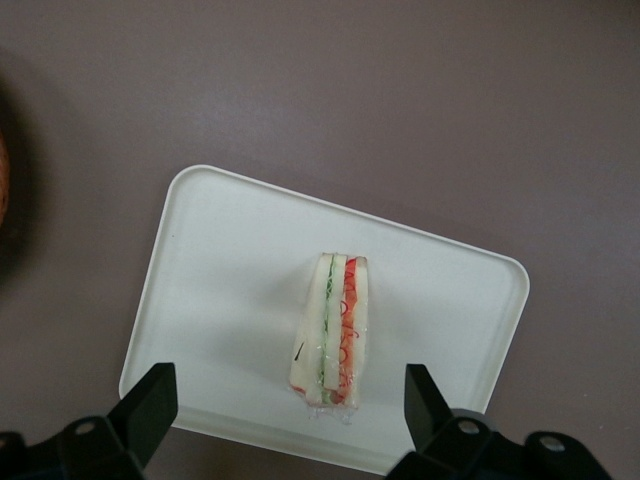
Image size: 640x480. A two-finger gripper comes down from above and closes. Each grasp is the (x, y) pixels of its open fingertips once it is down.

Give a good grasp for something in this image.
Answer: [[293, 346], [372, 363]]

